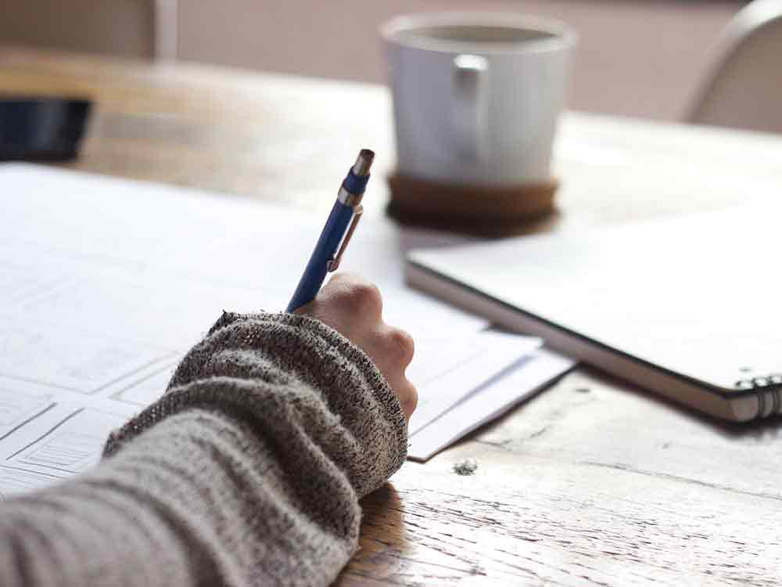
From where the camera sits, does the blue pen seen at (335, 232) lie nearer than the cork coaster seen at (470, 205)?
Yep.
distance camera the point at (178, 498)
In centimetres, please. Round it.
The range from the camera to the point at (178, 498) is 51 centimetres.
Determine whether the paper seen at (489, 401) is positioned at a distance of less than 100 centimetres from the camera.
Yep.
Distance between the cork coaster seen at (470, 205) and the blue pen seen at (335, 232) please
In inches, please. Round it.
The segment joining the cork coaster seen at (470, 205) and the blue pen seen at (335, 232) has a length of 12 inches.
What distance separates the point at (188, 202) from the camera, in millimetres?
The point at (188, 202) sits 953 millimetres from the camera.
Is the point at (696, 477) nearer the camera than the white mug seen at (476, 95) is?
Yep.
